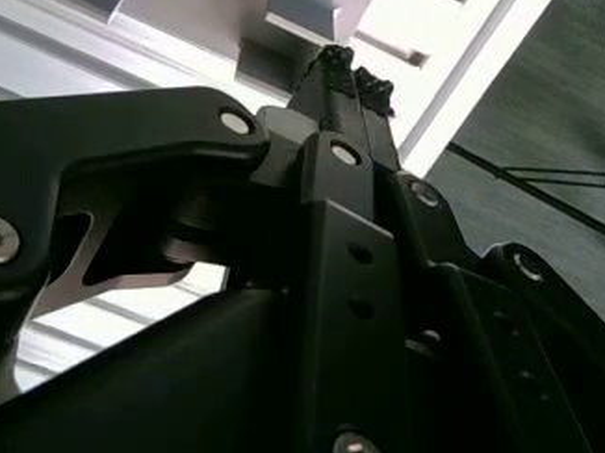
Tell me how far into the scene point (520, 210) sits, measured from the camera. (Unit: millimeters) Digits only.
1489
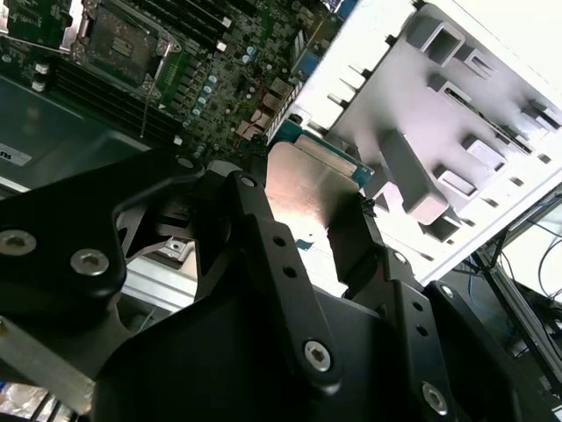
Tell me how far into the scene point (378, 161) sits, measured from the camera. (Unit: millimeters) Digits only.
430
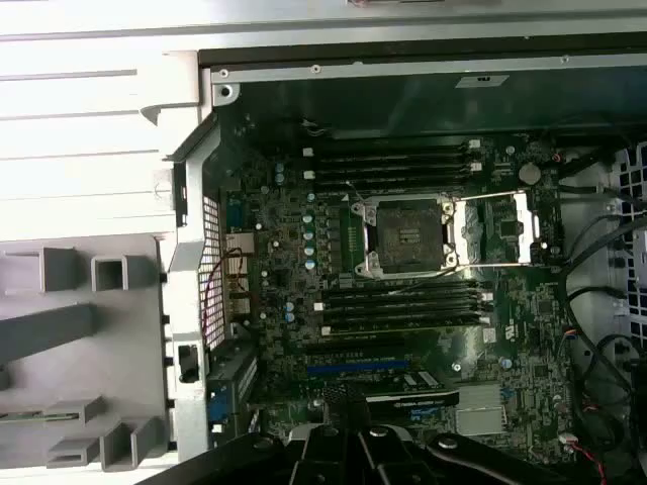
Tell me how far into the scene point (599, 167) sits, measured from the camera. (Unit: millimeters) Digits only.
388
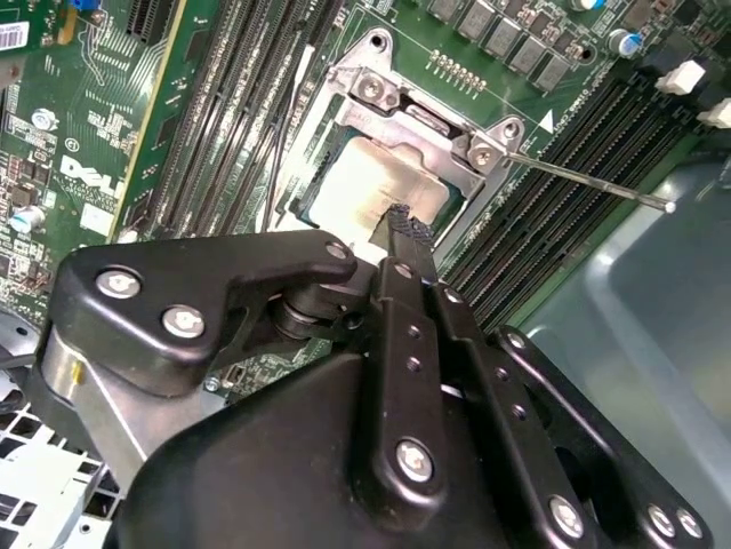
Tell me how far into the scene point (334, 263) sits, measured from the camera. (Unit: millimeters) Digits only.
108
